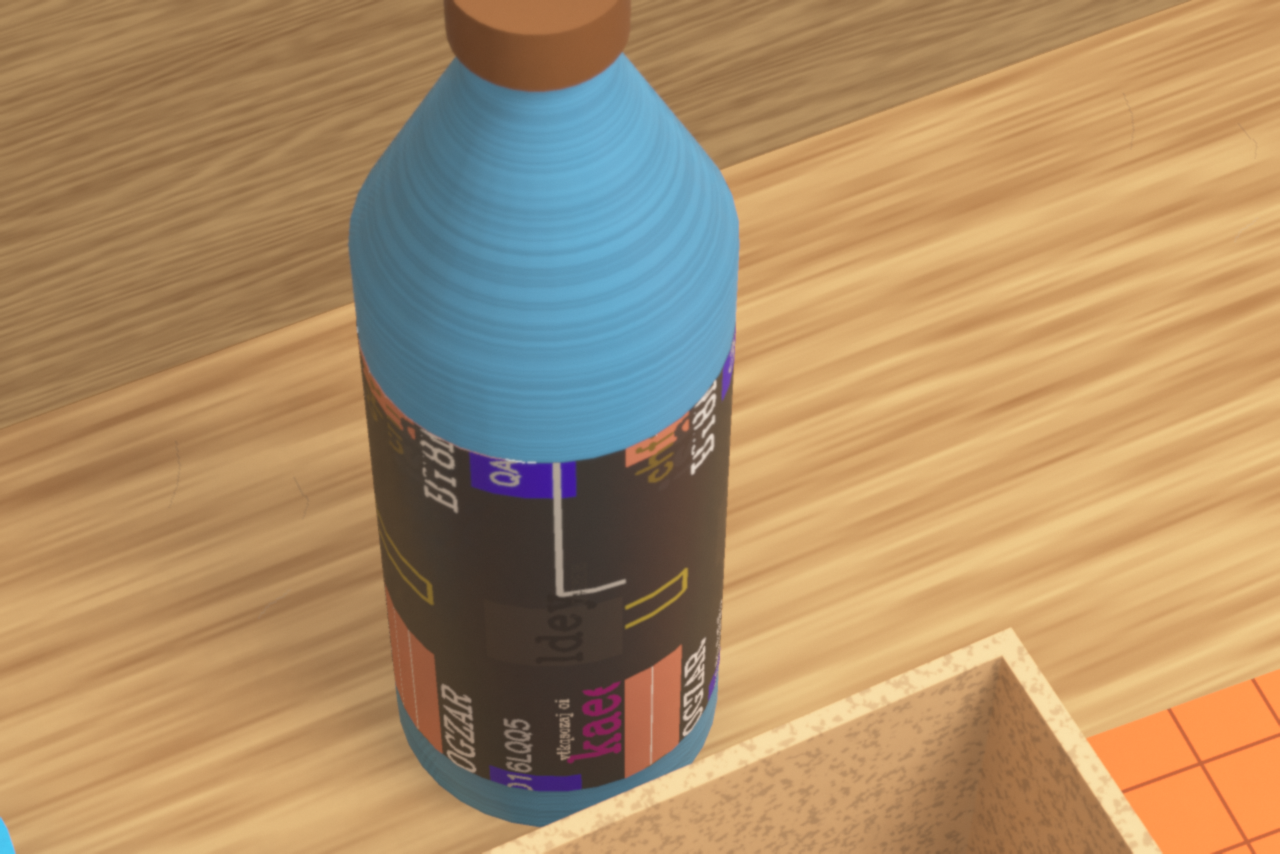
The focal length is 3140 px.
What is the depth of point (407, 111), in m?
1.92
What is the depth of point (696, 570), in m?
0.60
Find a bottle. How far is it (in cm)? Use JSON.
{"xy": [548, 412], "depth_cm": 53.3}
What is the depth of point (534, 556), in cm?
56.8
